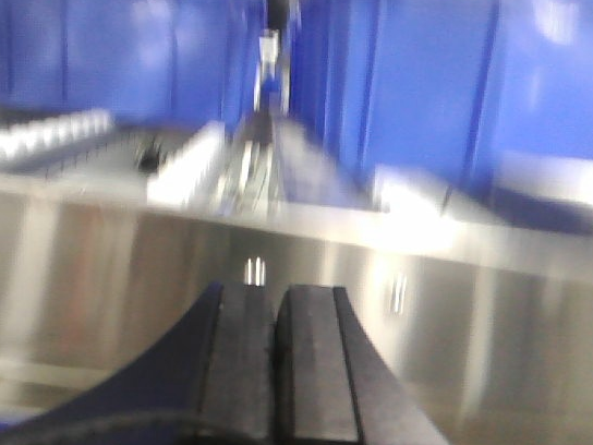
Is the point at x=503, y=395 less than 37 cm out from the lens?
Yes.
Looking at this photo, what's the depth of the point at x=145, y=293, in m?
0.214 m.
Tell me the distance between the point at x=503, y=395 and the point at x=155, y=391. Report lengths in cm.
20.2 cm.
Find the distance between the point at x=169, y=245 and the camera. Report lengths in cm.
21.1 cm.
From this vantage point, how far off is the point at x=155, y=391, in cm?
7.2 cm.
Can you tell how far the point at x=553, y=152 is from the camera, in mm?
500 mm.
